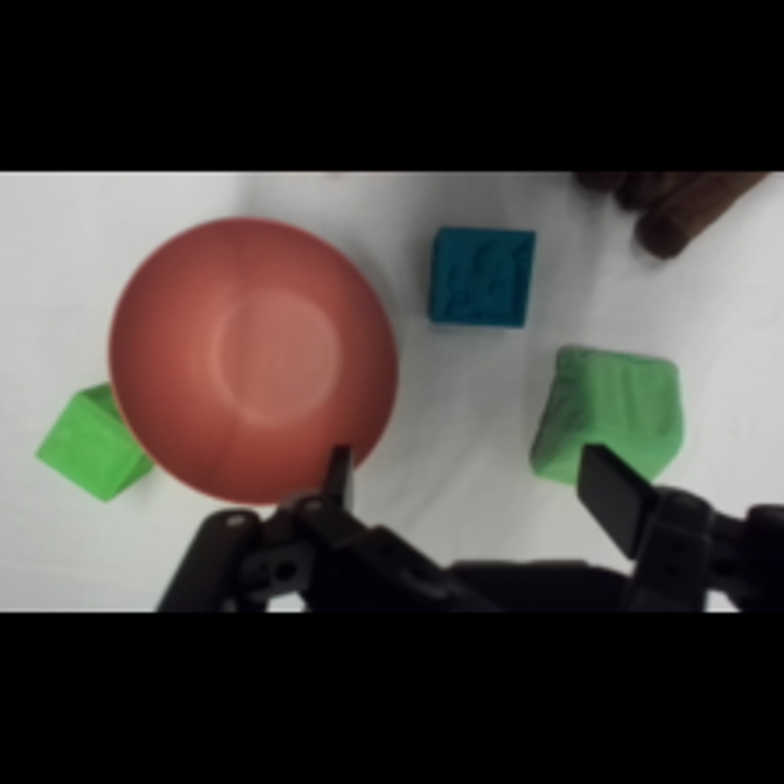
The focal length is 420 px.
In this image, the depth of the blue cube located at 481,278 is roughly 25.1 centimetres.
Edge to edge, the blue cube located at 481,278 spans 5.8 centimetres.
